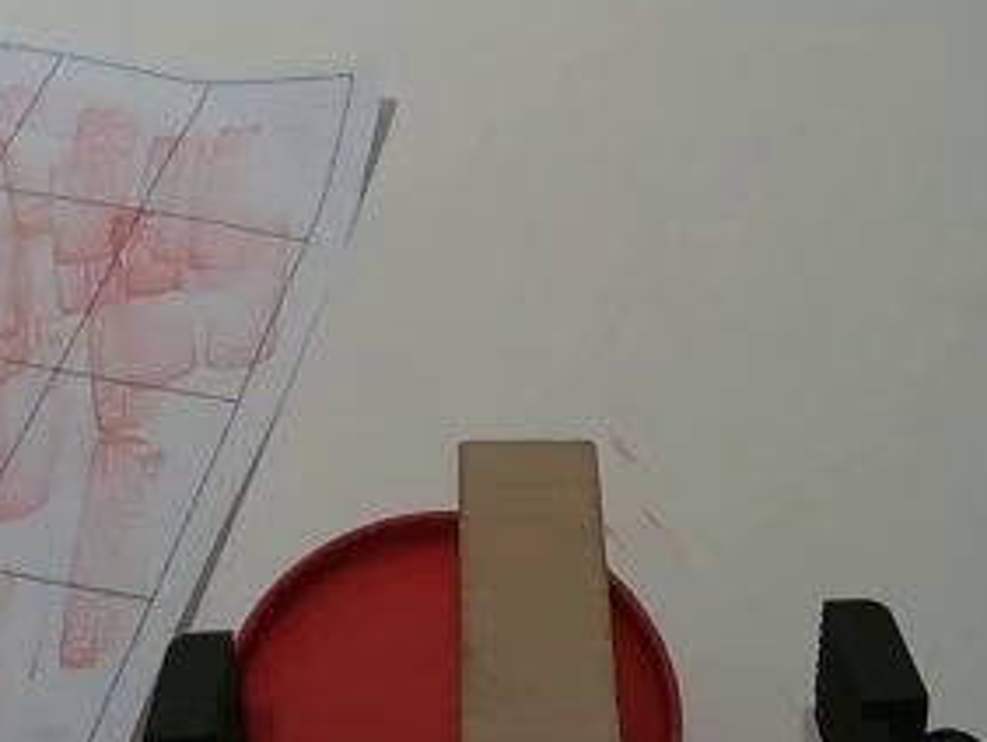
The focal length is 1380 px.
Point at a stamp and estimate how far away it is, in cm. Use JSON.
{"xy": [530, 652], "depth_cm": 15.2}
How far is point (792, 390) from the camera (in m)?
0.233
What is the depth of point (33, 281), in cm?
24.8
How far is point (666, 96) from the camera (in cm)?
27.7
